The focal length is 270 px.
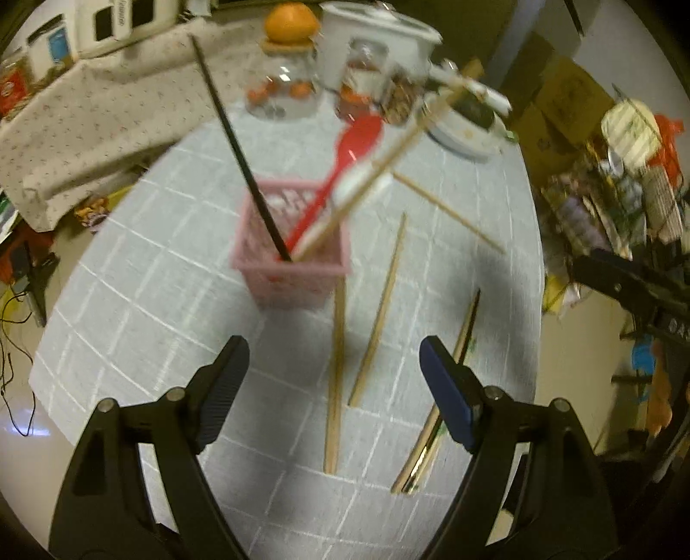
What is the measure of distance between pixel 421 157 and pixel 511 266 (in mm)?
223

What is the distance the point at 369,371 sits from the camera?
0.781 feet

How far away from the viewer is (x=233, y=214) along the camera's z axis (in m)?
0.28

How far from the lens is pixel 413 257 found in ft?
0.99

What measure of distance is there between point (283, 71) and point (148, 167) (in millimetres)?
437

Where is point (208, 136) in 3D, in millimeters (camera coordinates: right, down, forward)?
(-190, -207, 335)

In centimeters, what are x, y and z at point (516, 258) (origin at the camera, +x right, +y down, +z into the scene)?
(27.9, -2.0, 33.6)

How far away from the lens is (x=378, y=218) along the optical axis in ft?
1.04

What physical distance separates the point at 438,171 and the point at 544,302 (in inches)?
17.40

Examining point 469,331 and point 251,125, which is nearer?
point 469,331

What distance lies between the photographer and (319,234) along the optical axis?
19.2 centimetres

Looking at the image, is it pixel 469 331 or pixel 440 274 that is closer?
pixel 469 331

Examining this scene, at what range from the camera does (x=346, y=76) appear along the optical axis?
1.065ft

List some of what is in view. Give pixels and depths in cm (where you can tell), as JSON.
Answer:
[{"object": "grey checked tablecloth", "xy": [151, 293], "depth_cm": 22.9}, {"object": "red spoon", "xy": [357, 140], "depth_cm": 17.2}, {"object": "pink basket", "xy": [290, 268], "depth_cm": 16.3}, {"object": "pale wooden chopstick", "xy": [388, 159], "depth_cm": 13.7}, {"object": "black chopstick", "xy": [242, 150]}]

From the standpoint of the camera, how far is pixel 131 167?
45.5cm

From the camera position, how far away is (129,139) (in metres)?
0.39

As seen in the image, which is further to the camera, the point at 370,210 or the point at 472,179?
the point at 472,179

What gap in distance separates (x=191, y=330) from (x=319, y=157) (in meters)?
0.27
